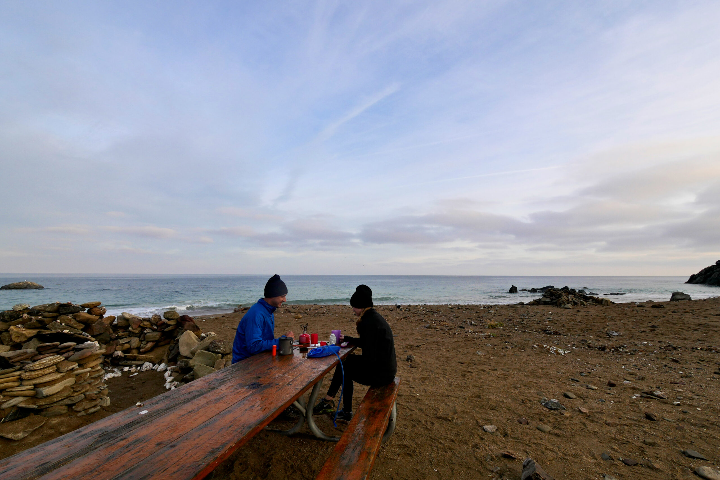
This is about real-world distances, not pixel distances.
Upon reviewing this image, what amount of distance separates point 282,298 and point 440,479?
2.71 m

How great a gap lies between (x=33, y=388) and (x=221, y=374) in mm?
3447

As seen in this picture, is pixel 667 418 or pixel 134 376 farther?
pixel 134 376

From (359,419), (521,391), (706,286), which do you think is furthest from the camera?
(706,286)

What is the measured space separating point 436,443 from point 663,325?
12.0 meters

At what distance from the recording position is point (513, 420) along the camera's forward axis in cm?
453

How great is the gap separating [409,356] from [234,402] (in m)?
5.89

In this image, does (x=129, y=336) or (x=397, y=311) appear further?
(x=397, y=311)

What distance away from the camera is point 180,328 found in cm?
799

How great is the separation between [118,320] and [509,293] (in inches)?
1541

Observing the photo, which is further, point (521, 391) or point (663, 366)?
point (663, 366)

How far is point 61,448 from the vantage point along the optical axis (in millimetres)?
2000

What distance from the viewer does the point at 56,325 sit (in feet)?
21.2

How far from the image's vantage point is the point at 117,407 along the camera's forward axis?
553 cm

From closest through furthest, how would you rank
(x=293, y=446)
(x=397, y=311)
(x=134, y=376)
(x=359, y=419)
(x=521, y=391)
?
(x=359, y=419) < (x=293, y=446) < (x=521, y=391) < (x=134, y=376) < (x=397, y=311)

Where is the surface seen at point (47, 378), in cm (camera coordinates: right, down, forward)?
(-450, 199, 475)

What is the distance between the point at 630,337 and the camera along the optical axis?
9.81m

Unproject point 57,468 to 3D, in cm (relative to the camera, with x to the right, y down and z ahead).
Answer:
(-164, 124, 179)

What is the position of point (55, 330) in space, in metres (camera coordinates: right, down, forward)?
(-5.71, 1.70, 6.19)

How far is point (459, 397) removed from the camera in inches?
213

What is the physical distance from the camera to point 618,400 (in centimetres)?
514

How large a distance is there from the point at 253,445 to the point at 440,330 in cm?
899

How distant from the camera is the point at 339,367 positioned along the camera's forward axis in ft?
14.7
